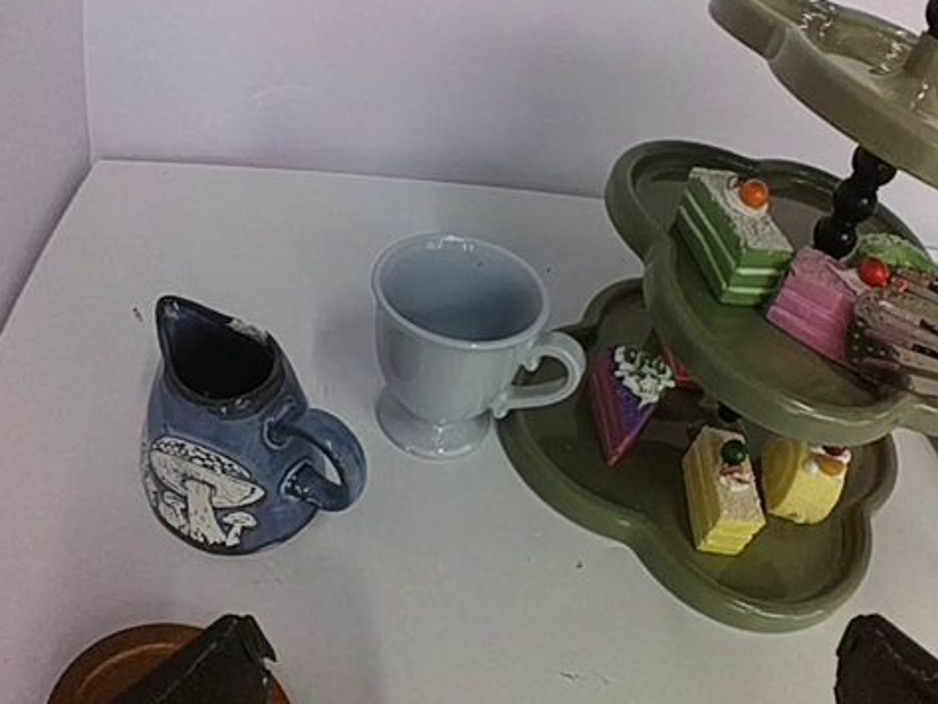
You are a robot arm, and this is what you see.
Operator: For lining up with the green cake near (740, 248), which lateral direction is correct for the gripper?
Robot: right
Operator: Moving the brown coaster near (114, 663) horizontally to reach the white cup: right or left?
Robot: right
Operator: Destination is the brown coaster near (114, 663). Moving the white cup there: closer to the camera or farther from the camera?
Robot: closer
